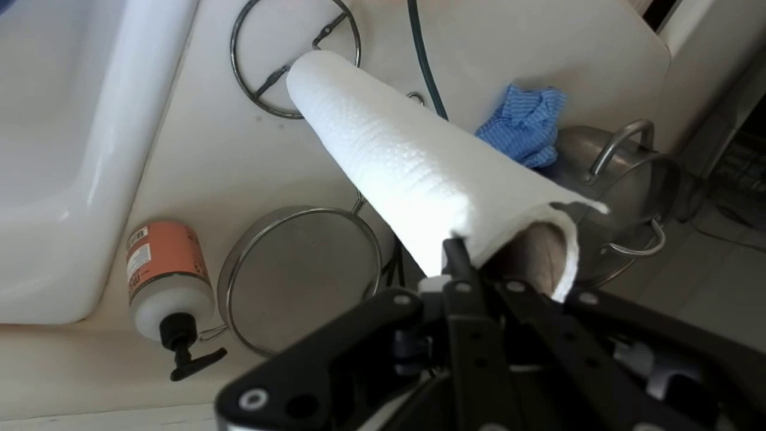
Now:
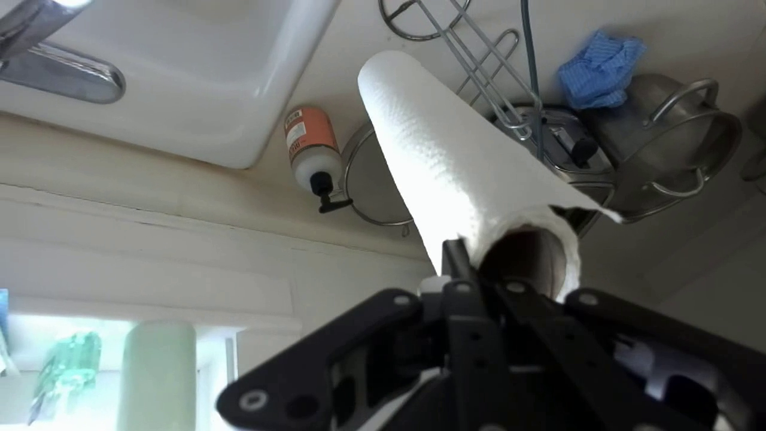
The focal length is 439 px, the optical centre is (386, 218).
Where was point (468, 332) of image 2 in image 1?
on the gripper
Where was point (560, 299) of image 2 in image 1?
on the gripper
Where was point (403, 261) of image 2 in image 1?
hidden
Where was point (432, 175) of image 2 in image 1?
moved
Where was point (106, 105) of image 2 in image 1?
out of view
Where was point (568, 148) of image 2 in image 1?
hidden
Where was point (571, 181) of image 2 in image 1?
hidden
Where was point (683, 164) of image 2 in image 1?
[636, 218]
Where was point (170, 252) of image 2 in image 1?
out of view
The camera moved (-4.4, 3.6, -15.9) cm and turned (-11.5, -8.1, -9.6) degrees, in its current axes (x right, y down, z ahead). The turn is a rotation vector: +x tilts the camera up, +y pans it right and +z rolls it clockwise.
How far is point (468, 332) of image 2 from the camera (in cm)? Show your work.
Same point in image 1: it moves with the camera, so can't triangulate
Depth by eye ≈ 9.9 cm
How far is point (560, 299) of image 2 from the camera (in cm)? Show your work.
Same point in image 1: it moves with the camera, so can't triangulate
Depth by eye ≈ 16.0 cm
